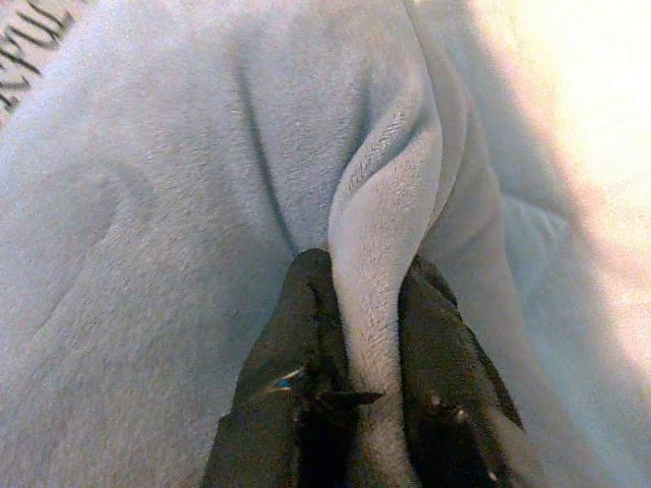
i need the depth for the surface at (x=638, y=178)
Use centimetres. roughly 14.8 cm
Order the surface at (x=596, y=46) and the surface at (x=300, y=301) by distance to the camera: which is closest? the surface at (x=300, y=301)
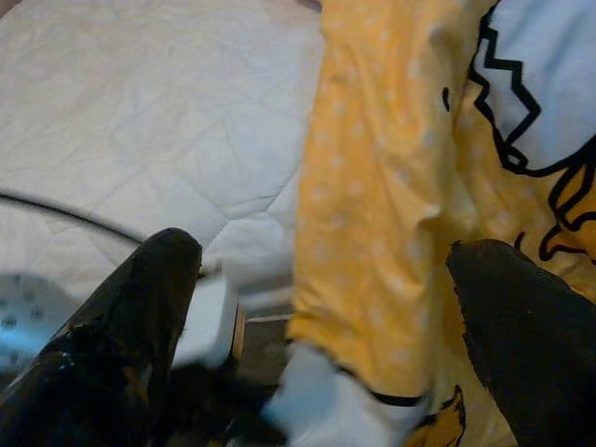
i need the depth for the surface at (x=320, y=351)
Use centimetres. roughly 26.9 cm
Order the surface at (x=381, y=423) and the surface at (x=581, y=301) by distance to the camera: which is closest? the surface at (x=581, y=301)
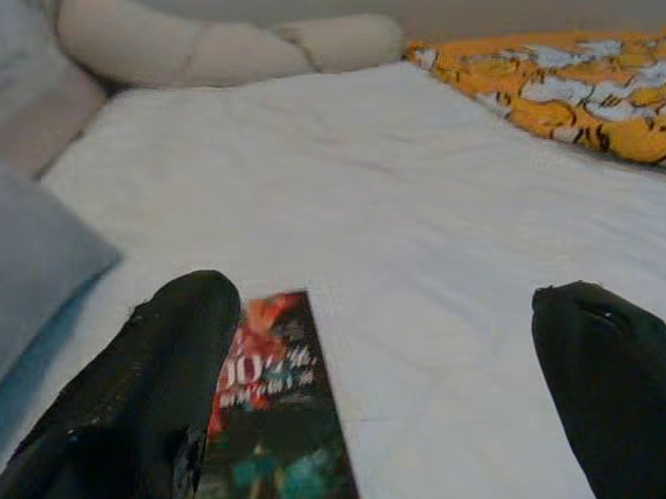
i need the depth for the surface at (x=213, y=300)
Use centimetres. roughly 9.0 cm
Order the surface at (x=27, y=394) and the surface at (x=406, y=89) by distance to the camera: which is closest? the surface at (x=27, y=394)
